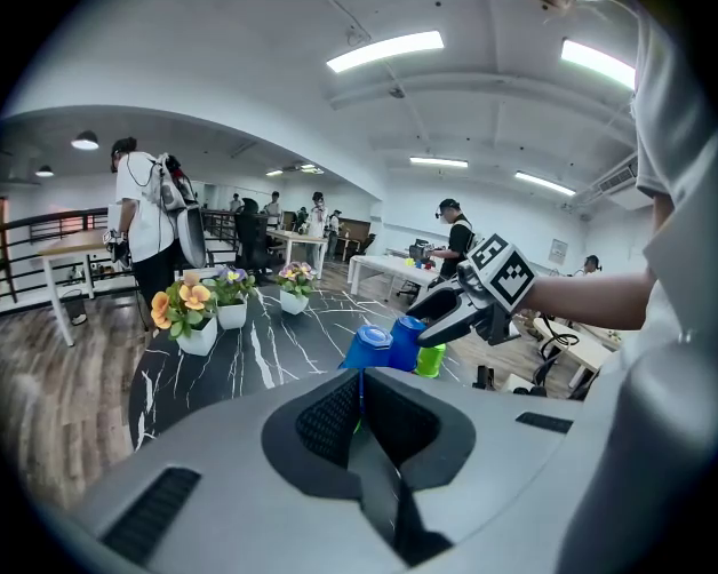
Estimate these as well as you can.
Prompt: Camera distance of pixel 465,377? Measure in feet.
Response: Approx. 1.2 feet.

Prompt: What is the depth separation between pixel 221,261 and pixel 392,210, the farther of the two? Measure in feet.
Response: Approx. 7.8 feet.

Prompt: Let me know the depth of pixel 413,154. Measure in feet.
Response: Approx. 11.9 feet.

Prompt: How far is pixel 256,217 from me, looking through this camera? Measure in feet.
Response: Approx. 5.7 feet.

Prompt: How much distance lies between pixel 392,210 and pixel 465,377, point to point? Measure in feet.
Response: Approx. 16.3 feet.

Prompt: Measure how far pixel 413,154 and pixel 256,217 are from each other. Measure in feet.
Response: Approx. 13.3 feet.

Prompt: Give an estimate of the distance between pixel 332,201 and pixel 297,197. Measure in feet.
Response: Approx. 3.9 feet.

